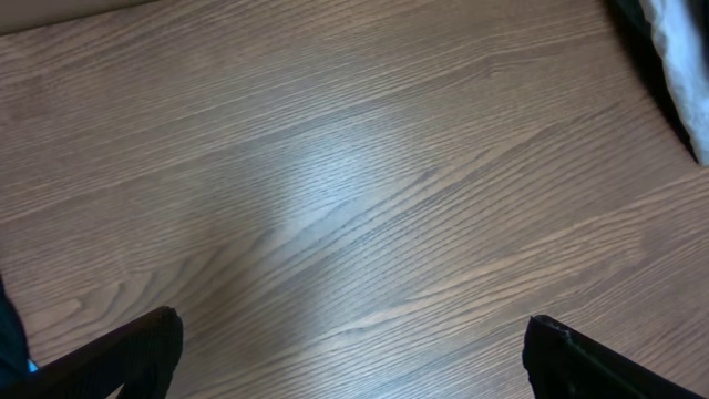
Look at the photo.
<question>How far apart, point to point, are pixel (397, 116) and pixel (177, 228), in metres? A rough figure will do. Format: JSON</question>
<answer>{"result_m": 0.25}</answer>
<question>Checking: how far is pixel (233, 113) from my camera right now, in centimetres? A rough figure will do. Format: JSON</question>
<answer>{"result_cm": 37}</answer>
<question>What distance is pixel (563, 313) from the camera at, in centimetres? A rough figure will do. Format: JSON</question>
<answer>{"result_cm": 42}</answer>
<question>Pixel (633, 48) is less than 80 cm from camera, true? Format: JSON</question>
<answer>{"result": true}</answer>
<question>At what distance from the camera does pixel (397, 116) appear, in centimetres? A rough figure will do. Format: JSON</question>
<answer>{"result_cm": 40}</answer>
